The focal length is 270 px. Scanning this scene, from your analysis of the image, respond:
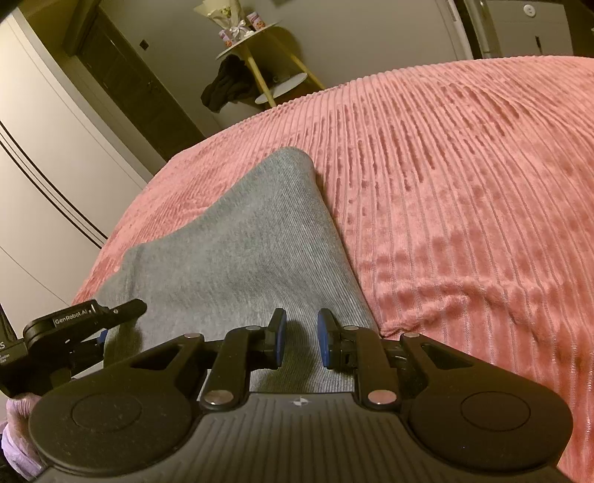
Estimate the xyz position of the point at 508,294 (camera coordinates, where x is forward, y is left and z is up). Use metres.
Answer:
(0.120, -0.115, -0.026)

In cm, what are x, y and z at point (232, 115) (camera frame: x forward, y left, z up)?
(199.9, 54.7, 105.0)

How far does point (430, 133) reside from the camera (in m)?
0.245

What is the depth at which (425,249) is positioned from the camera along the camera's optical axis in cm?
17.3

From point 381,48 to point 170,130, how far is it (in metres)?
2.407

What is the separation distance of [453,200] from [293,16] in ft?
7.000

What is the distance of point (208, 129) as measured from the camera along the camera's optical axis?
8.996 feet

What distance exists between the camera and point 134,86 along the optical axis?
228.8 centimetres

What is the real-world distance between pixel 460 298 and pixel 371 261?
6.9cm

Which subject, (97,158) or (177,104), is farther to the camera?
(177,104)

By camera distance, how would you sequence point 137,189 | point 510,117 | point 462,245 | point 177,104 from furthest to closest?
point 177,104 > point 137,189 > point 510,117 > point 462,245

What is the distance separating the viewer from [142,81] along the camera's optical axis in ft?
7.390

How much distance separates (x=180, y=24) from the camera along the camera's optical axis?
166.5 cm

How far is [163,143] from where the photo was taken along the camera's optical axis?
2.897 m

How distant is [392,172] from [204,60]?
2.570 metres

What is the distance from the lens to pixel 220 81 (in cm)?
184.2

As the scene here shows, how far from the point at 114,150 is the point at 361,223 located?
5.824 ft

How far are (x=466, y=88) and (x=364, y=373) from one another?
34.6 cm

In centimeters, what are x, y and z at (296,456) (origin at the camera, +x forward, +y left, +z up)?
(3.9, 0.1, -3.8)

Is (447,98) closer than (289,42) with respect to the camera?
Yes

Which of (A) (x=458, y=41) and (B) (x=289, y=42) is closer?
(A) (x=458, y=41)

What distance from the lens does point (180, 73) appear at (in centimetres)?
215.8

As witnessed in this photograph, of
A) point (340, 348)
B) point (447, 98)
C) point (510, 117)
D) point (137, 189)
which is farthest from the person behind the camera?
point (137, 189)
